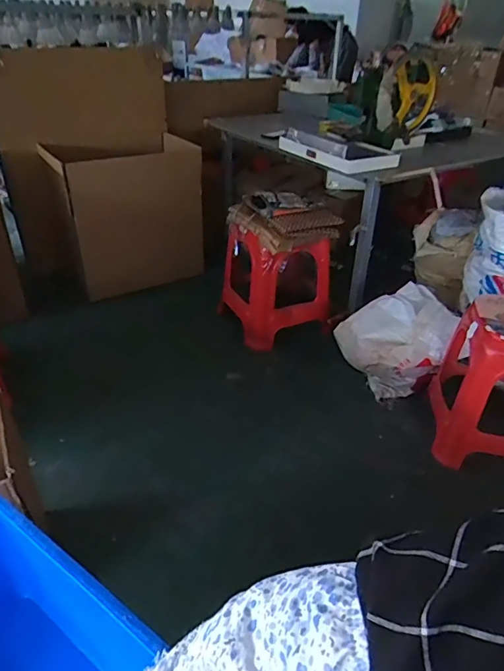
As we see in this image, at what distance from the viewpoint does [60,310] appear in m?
2.04

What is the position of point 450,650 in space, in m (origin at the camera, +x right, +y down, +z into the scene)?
(0.089, 0.141, 0.213)

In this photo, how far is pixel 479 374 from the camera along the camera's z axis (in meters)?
1.38

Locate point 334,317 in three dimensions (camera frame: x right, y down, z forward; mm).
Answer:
(331, -72, 1901)

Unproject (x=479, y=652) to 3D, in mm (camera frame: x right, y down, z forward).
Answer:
(98, 136, 205)

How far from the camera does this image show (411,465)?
145.4 cm

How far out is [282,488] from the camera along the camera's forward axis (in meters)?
1.47

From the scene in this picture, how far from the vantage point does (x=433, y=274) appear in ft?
6.78

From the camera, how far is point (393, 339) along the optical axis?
1642 millimetres

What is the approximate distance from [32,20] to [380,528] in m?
2.33

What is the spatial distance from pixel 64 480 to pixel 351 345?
101.3 centimetres

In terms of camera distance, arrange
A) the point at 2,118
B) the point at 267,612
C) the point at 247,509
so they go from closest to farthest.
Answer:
the point at 267,612 → the point at 247,509 → the point at 2,118

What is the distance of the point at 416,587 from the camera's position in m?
0.23

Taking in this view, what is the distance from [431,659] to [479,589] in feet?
0.13

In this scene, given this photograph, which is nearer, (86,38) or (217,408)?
(217,408)

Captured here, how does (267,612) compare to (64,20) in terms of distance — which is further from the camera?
(64,20)

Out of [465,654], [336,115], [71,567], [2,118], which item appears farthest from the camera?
[336,115]

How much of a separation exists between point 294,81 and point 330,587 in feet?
7.86

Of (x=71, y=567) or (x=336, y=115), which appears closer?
(x=71, y=567)

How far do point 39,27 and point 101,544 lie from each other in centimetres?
203.0

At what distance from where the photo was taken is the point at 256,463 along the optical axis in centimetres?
150.4

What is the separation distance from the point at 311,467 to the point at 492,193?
3.874 feet

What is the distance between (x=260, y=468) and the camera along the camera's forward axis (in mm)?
1496
